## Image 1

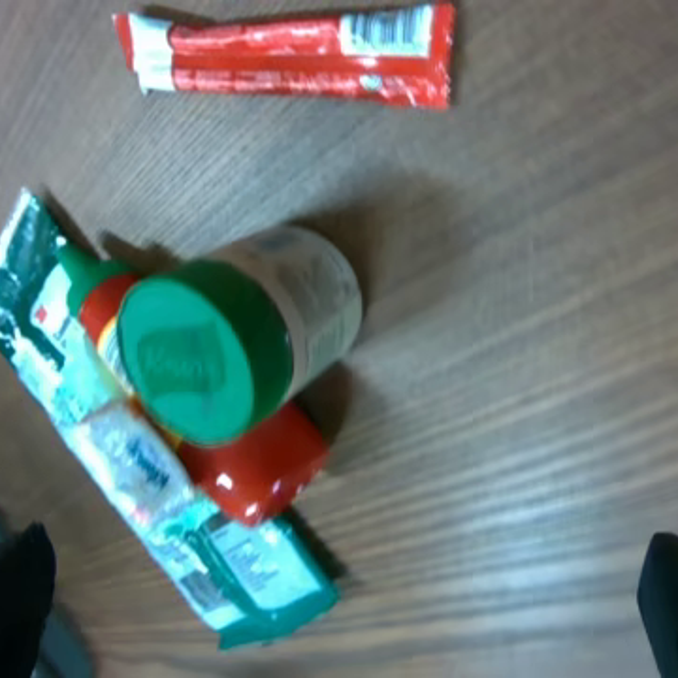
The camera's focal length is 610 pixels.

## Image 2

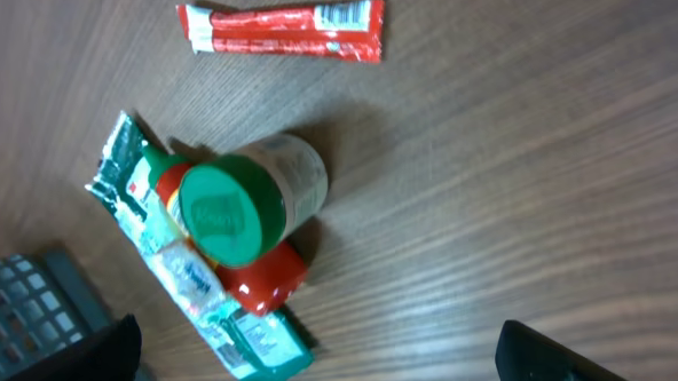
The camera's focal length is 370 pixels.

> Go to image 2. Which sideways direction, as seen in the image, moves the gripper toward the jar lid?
left
